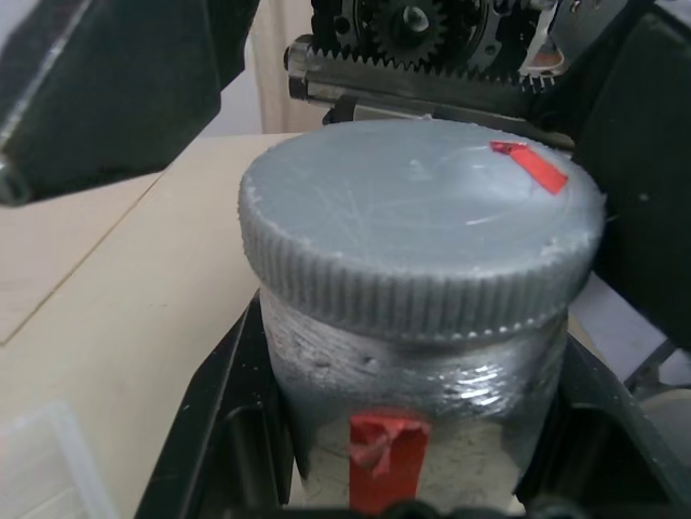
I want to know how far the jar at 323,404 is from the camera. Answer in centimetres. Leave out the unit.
5.8
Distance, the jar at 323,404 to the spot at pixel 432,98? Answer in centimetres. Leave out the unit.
7.4
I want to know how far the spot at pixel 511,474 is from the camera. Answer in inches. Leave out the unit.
2.5
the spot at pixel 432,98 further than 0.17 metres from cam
No.
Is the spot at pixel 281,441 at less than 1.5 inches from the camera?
No.
